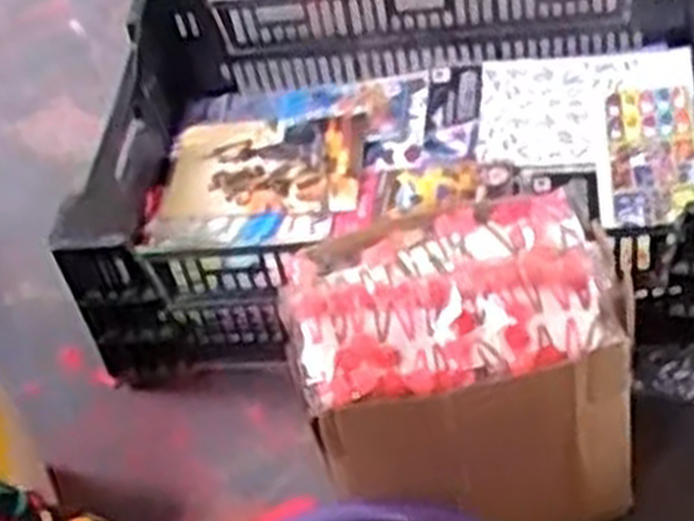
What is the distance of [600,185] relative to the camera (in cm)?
110.7

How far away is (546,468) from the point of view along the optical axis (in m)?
0.874

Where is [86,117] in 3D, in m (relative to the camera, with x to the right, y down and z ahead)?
(-0.359, -0.196, 1.641)

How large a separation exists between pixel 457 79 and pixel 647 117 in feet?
0.707

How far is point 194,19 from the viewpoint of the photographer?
1.284 meters

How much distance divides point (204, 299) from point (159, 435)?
188 mm

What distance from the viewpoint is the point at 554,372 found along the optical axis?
78.5 cm

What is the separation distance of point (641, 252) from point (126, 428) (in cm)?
53.6

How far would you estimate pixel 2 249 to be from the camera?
1.289 meters

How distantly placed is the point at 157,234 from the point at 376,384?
48.7 centimetres

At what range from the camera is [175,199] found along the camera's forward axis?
1238 mm

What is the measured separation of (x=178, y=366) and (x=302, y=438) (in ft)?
0.455

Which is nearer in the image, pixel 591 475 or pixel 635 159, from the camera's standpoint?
pixel 591 475

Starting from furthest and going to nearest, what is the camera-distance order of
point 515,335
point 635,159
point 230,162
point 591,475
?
point 230,162
point 635,159
point 591,475
point 515,335

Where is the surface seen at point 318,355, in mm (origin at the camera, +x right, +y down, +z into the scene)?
(-19, 65, 795)

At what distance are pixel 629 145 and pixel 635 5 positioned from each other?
0.563ft

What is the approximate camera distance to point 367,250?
2.930ft

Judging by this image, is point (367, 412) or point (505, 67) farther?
point (505, 67)

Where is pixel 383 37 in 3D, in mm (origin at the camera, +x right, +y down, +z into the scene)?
(41, -242, 1285)

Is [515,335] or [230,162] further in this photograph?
[230,162]

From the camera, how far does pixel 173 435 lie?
1.155 meters

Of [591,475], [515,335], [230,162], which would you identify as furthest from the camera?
[230,162]

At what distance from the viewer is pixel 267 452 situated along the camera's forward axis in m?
1.102
